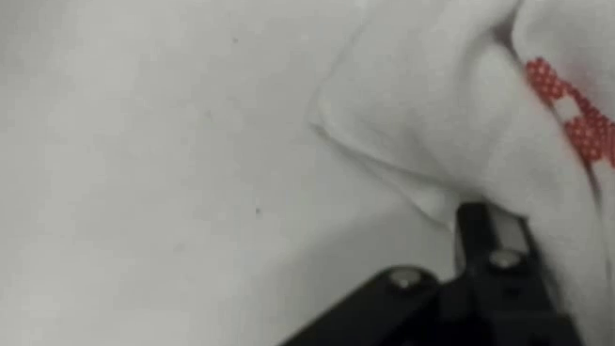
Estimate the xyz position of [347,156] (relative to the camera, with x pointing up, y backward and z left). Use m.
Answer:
(0.004, -0.178, -0.011)

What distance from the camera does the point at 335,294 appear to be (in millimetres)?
184

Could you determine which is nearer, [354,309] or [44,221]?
[354,309]

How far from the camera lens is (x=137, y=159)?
18.2cm

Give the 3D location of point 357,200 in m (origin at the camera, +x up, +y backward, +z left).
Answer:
(-0.007, -0.180, -0.013)

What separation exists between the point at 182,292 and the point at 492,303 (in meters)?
0.097

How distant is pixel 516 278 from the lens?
12.0 centimetres

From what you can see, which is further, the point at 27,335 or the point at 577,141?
the point at 27,335

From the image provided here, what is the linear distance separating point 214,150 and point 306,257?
0.119 feet

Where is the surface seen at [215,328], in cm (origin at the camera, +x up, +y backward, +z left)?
(-4.1, -18.7, 2.3)

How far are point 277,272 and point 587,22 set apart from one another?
0.099 metres

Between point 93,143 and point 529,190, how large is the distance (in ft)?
0.356

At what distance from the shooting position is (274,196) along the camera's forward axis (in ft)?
0.596

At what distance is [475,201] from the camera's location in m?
0.163

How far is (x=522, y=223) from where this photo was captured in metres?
0.143

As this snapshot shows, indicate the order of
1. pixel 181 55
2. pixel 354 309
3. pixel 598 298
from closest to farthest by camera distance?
pixel 354 309, pixel 598 298, pixel 181 55

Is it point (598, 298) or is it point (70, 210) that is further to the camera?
point (70, 210)

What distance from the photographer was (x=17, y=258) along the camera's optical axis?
0.187 metres

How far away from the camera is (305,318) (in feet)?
0.607

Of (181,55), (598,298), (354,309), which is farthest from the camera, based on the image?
(181,55)

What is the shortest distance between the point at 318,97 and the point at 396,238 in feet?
0.138

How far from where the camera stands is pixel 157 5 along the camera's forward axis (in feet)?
0.582

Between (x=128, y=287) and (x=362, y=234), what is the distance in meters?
0.061
